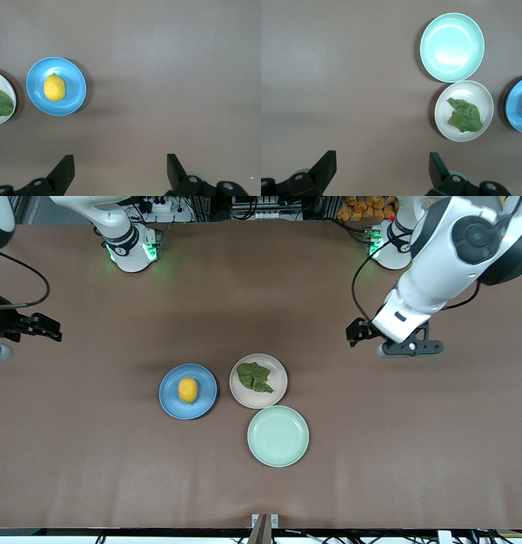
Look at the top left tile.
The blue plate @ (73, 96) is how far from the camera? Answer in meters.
0.546 m

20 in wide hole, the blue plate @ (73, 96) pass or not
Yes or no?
yes

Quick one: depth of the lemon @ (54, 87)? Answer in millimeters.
488 mm

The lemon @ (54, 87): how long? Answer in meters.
0.092 m

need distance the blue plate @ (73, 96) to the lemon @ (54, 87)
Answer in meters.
0.074 m

